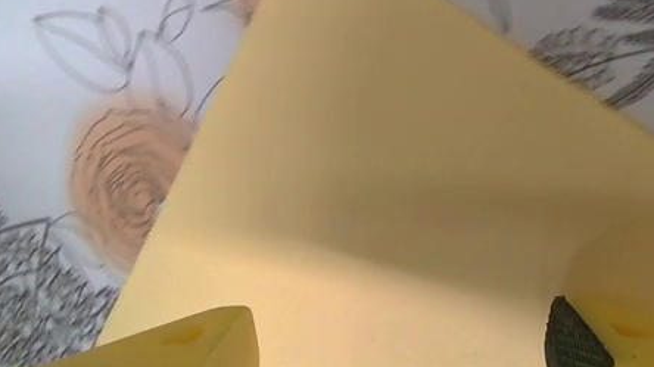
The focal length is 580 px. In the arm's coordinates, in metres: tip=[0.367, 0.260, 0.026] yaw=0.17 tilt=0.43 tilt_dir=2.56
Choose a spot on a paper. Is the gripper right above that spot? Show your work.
Paper: at (396, 199)
Spot straight below the gripper: (427, 295)
Gap right in the picture ≈ -0.005 m
Gap up in the picture ≈ 0.018 m
Picture right, in the arm's axes = (cos(yaw), sin(yaw)) = (cos(0.17), sin(0.17)) = (0.986, 0.169)
Picture up, in the arm's axes = (-sin(yaw), cos(yaw)) = (-0.169, 0.986)
Move = gap right · picture right + gap up · picture up = -0.005 · (0.986, 0.169) + 0.018 · (-0.169, 0.986) = (-0.008, 0.017) m
Target = tip + move = (0.367, 0.260) + (-0.008, 0.017) = (0.359, 0.277) m
Length of the move = √((-0.008)² + 0.017²) = 0.019 m
Lined up (within 0.02 m)? 0.019 < 0.02, so yes
